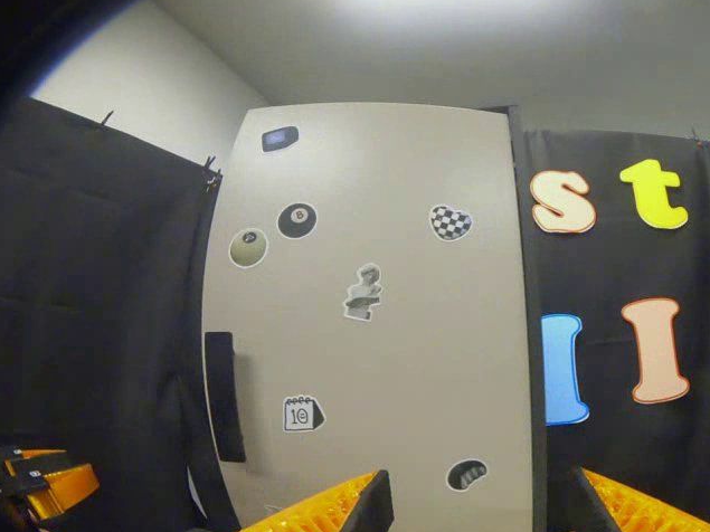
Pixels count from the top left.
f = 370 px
<question>Can you tell if the door at (372, 364) is more than 700 millimetres away from the camera?</question>
<answer>No</answer>
<question>Give the depth of point (232, 258) relative to the camera.</question>
<answer>404 millimetres</answer>
<question>Say the depth of point (566, 407).</question>
<answer>644 millimetres</answer>
